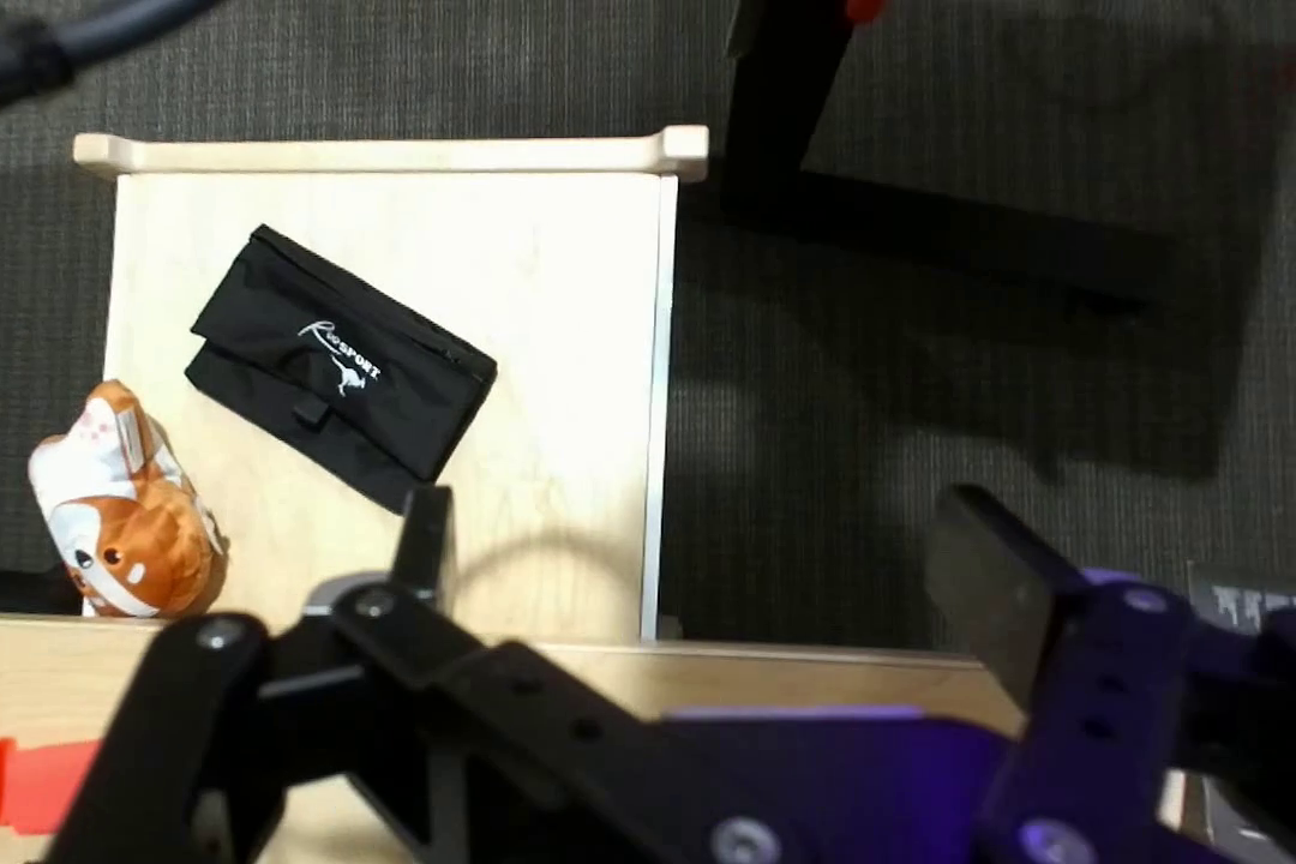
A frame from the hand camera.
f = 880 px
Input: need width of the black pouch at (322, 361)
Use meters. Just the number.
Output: 0.104
